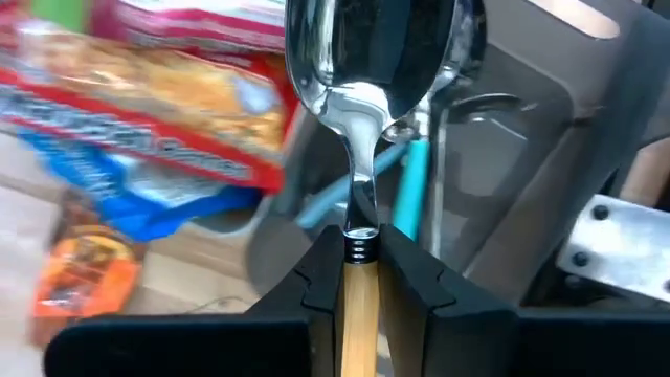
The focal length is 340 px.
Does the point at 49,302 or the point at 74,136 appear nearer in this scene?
the point at 74,136

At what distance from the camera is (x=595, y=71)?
206mm

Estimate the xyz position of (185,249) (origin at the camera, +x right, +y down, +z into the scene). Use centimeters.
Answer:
(-11.5, 4.9, 26.3)

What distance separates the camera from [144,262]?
10.62 inches

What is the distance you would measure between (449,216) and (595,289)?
0.092 meters

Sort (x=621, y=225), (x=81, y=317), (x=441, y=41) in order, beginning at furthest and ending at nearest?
(x=81, y=317) > (x=621, y=225) > (x=441, y=41)

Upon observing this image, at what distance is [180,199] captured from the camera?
0.141 m

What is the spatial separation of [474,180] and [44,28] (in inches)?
9.19

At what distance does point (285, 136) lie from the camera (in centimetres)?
15.9

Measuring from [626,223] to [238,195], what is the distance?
0.723ft

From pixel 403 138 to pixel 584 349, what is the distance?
7.11 inches

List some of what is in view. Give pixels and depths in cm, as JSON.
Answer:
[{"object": "spoon", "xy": [360, 63], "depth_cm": 9.4}]

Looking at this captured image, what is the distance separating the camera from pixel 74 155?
0.450ft

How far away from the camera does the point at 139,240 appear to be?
0.407ft

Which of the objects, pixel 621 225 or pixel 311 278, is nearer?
pixel 311 278

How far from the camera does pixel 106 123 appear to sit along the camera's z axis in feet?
0.443

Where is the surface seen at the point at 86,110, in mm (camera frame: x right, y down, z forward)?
(-97, -30, 132)

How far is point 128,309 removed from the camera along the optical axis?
27.8 cm
